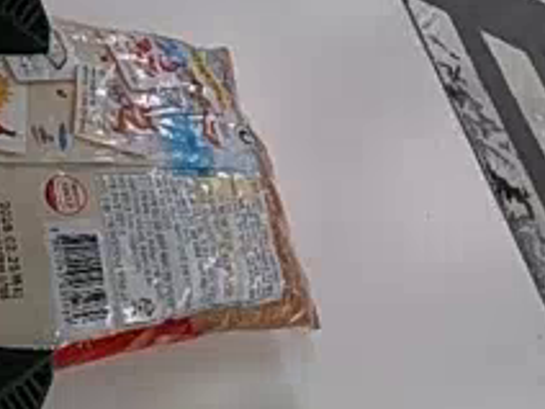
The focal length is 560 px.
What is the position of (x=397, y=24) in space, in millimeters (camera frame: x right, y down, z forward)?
(131, -190, 588)

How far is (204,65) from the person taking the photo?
28.6 cm

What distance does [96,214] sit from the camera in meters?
0.210

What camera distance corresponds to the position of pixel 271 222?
273 mm

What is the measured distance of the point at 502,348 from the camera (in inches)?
16.54

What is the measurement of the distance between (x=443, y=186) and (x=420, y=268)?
4.23 inches

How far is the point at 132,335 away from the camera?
0.209 metres

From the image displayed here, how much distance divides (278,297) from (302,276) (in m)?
0.026

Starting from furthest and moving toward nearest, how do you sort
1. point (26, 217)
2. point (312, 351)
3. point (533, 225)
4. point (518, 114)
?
1. point (518, 114)
2. point (533, 225)
3. point (312, 351)
4. point (26, 217)

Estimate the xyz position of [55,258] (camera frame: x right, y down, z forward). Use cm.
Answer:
(-7.6, 1.9, 19.4)

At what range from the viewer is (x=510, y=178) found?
2505 mm

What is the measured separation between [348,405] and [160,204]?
0.157m

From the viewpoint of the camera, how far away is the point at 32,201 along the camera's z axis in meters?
0.196

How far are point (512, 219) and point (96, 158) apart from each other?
2.363 m

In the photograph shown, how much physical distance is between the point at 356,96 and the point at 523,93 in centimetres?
305.3

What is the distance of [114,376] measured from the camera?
0.233 metres

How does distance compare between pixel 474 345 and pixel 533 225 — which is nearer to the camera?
pixel 474 345

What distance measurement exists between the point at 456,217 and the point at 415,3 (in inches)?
102.60

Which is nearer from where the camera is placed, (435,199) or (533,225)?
(435,199)

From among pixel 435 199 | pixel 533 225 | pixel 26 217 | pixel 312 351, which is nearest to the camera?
pixel 26 217

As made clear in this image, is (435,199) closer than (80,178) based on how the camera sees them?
No

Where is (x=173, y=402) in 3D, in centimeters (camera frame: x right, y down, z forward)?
(-4.3, 8.7, 24.3)

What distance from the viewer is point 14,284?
7.23 inches
